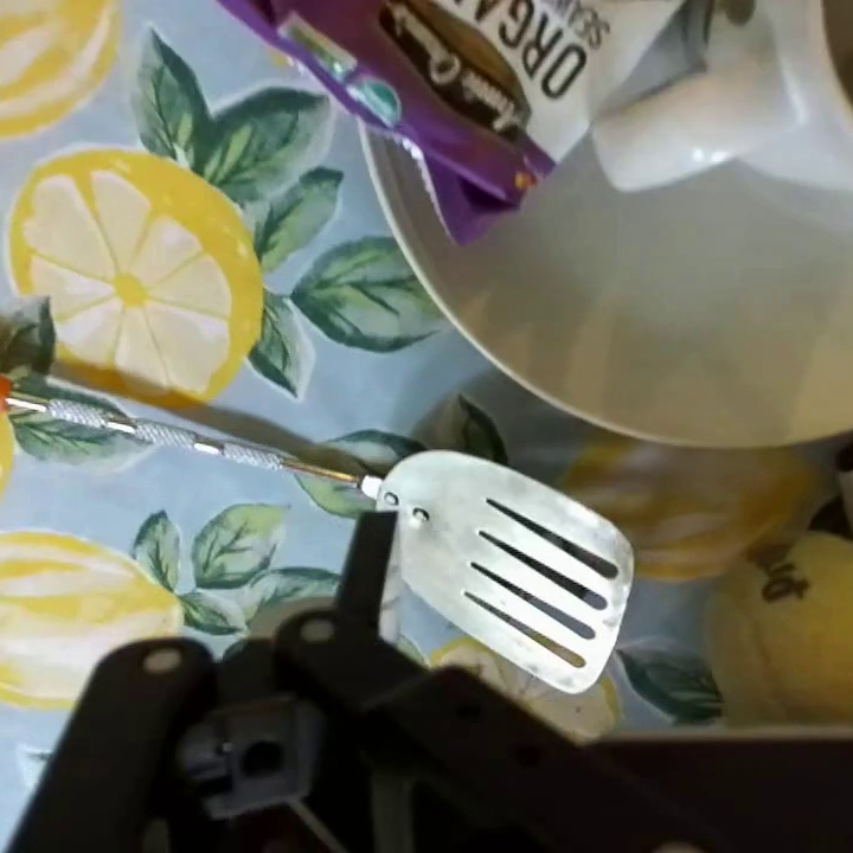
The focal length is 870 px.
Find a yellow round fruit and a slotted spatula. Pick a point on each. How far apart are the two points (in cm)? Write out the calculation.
Yellow round fruit: pixel (134, 256), depth ≈ 26.8 cm
Slotted spatula: pixel (513, 558), depth ≈ 28.2 cm
Difference across the image ≈ 15.1 cm
Depth difference = 28.2 − 26.8 = 1.4 cm
Distance = √(difference across the image² + depth difference²) = √(15.1² + 1.4²) = 15.2 cm
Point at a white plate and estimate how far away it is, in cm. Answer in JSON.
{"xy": [735, 309], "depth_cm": 27.0}
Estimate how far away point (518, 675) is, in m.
0.32
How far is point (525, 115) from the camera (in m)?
0.21
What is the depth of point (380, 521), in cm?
15.3
